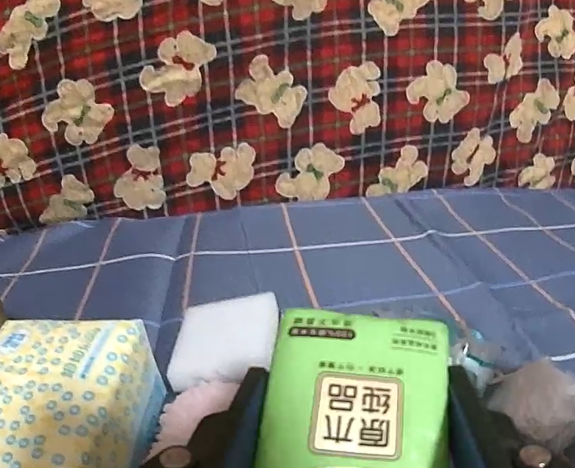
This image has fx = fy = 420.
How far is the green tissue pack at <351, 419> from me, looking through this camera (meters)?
0.092 meters
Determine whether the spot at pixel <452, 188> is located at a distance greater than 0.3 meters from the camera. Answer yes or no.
yes
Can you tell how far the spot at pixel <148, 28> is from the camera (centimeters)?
35.0 centimeters
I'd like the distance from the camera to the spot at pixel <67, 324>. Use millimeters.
181 millimeters
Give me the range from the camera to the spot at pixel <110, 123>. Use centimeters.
38.6 centimeters
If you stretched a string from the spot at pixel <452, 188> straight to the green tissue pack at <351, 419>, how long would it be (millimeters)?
450 millimeters
